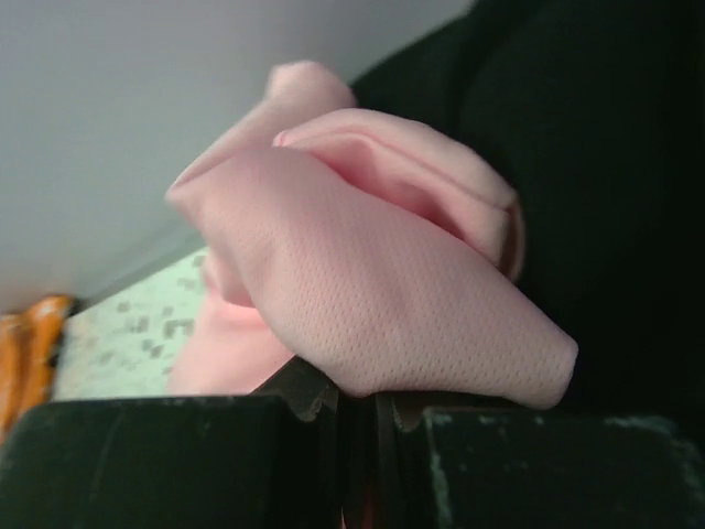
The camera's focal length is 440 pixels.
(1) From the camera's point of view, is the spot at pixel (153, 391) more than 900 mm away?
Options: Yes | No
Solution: No
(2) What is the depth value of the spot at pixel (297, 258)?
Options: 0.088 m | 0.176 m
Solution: 0.088 m
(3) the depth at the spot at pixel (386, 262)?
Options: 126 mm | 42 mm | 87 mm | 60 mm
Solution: 87 mm
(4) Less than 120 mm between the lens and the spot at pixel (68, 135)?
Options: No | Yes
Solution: No
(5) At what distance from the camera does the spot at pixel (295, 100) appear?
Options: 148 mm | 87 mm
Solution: 148 mm
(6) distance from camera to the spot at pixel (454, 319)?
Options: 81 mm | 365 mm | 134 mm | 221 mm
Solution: 81 mm
